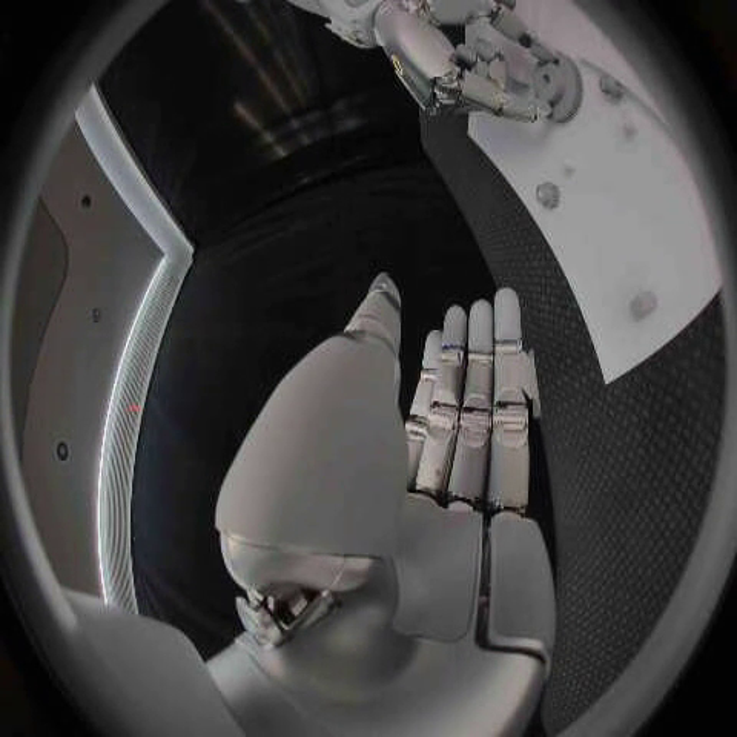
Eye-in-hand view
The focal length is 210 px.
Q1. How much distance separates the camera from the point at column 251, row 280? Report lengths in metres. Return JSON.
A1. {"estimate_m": 1.004}

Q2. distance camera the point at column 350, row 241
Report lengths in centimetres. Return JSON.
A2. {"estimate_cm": 90.5}

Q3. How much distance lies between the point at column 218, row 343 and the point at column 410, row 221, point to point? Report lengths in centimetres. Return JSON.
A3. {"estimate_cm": 105.8}

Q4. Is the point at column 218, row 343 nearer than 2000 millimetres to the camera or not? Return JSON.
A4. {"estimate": true}

